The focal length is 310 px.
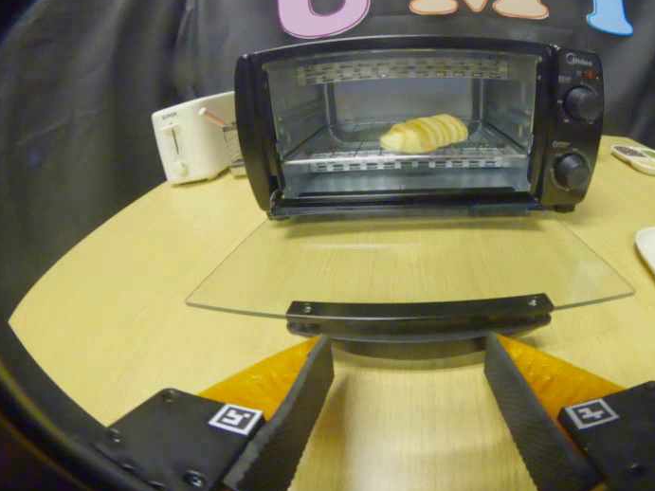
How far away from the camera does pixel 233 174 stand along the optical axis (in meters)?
0.550

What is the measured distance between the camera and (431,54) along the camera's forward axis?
213 millimetres

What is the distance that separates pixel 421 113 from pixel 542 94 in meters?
0.228

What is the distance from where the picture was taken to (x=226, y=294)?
27.4 centimetres

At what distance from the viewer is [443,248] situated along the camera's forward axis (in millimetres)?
277

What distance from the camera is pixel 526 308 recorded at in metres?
0.137

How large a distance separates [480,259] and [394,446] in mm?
196

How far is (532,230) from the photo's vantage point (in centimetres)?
27.2

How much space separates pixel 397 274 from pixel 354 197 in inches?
3.92

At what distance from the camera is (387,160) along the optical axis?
281 mm

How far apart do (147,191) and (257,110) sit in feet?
2.566

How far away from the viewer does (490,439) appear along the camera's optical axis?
11.5 centimetres

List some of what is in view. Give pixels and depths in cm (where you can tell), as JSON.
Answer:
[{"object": "dark handle", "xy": [420, 312], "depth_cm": 15.6}, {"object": "white toaster", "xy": [192, 136], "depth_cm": 50.0}, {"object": "wooden table", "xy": [112, 312]}, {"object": "pale ridged pastry", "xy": [425, 134], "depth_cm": 26.3}]

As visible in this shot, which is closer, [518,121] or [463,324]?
[463,324]

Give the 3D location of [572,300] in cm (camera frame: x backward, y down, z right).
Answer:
(-17.9, 5.5, 18.0)

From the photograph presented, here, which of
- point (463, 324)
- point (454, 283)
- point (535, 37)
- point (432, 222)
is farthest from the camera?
point (535, 37)

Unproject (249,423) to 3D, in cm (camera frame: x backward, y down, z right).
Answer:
(-7.6, 6.0, -2.7)
